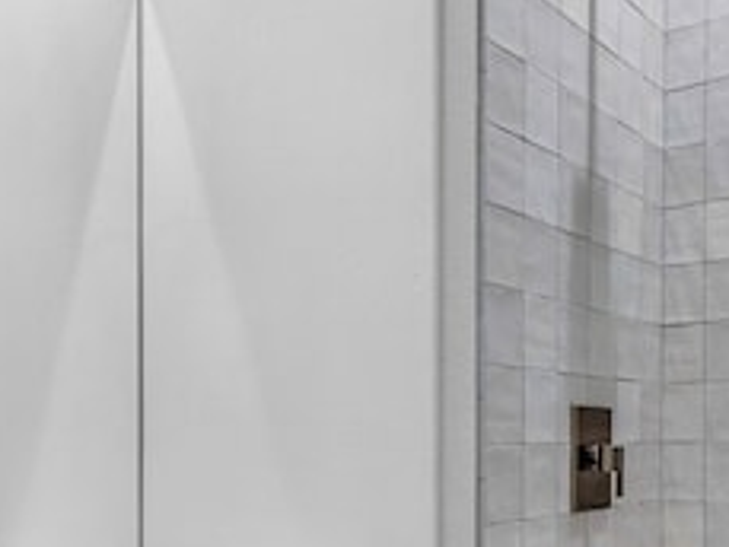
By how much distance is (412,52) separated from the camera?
168cm

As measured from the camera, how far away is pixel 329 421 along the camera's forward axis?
5.63ft

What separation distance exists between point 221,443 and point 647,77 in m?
1.18

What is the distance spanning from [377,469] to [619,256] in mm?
756

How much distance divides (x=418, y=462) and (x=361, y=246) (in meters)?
0.36

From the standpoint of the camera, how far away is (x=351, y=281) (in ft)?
5.62

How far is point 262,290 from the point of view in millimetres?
1840

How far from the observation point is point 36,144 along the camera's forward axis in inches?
78.3

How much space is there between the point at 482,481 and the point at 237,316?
0.53m

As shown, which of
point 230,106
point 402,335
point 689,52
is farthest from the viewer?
point 689,52

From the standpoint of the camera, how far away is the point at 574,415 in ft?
6.30

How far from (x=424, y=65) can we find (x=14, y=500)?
3.46 feet

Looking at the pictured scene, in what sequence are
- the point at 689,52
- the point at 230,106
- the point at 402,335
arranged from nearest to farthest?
1. the point at 402,335
2. the point at 230,106
3. the point at 689,52

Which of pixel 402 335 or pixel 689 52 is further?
pixel 689 52

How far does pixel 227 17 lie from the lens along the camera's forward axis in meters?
1.96

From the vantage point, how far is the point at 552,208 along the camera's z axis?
190cm

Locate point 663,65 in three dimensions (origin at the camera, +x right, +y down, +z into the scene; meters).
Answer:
(0.64, -0.44, 2.37)

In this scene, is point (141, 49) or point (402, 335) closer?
point (402, 335)

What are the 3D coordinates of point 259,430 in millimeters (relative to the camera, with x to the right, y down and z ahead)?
(-182, 274, 1816)

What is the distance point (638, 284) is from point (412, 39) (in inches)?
31.7

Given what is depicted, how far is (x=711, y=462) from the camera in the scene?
2.22 m

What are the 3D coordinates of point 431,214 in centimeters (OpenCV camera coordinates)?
(10, -9, 163)
